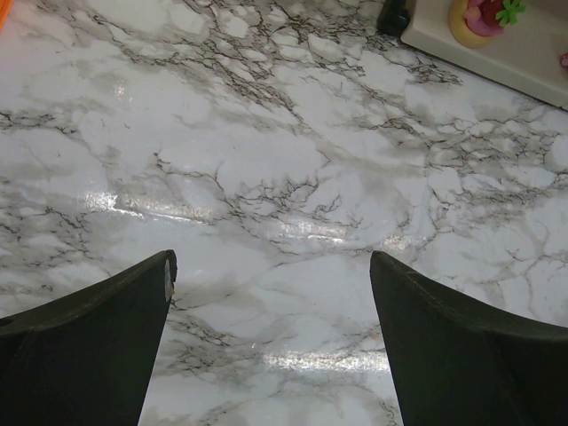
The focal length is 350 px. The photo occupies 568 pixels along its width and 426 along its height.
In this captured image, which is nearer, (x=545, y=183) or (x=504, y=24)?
(x=504, y=24)

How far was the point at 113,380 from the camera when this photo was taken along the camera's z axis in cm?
9.8

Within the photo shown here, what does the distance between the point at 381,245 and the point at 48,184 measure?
295 mm

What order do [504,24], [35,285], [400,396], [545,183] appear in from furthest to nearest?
[545,183] → [504,24] → [35,285] → [400,396]

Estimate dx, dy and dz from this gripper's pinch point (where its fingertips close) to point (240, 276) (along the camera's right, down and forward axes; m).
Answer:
(-0.034, 0.033, 0.154)

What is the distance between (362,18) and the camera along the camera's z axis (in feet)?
1.206

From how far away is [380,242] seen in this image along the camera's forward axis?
0.342 meters

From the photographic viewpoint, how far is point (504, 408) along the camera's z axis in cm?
6.2

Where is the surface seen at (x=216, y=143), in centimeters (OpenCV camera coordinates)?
(-6.2, -6.6, 31.1)

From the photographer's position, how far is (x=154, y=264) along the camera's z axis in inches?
5.11

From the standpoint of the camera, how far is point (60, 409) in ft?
0.251

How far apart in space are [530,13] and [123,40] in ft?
1.461

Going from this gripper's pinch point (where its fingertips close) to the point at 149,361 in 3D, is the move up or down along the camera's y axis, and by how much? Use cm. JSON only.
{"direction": "down", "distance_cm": 3.3}

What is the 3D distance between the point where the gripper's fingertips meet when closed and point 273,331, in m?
0.176

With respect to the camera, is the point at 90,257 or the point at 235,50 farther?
the point at 235,50

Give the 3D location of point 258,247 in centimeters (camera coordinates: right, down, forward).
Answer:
(-2.5, 2.7, 31.0)

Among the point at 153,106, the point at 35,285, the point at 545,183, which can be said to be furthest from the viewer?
the point at 545,183

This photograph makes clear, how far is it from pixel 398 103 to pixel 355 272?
18.4 cm

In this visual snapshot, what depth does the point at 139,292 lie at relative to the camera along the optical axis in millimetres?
116

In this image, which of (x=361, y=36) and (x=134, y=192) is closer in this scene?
(x=134, y=192)

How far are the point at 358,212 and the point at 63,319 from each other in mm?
290

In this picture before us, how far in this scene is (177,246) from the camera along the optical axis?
292 millimetres

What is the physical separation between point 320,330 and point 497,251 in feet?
0.725

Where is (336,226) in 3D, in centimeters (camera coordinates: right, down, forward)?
(4.8, 0.9, 33.2)

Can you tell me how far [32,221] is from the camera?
0.871 feet

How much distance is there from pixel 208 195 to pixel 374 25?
0.258 metres

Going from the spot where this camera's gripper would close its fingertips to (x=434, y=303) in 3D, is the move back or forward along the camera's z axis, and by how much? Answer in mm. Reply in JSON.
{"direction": "back", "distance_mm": 61}
